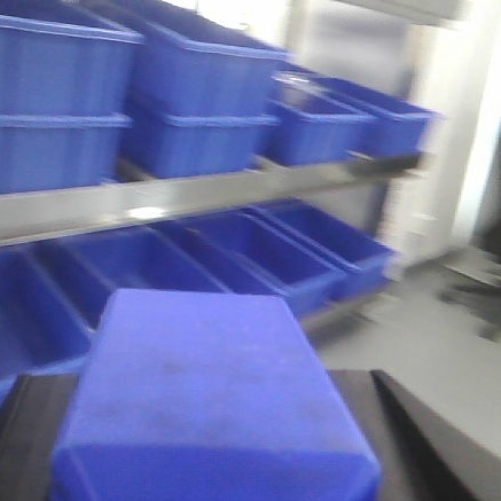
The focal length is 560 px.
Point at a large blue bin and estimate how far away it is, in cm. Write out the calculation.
Location: (209, 435)
Endpoints: (64, 420), (353, 420)
Span in pixels = 353 - 64 = 289 px
Actual span ≈ 4.0 cm
Distance from the camera = focal length × actual span / span in pixels = 560 × 4.0 / 289 = 7.8 cm
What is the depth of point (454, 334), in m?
2.57
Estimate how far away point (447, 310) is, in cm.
279.8
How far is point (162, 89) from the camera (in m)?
1.24
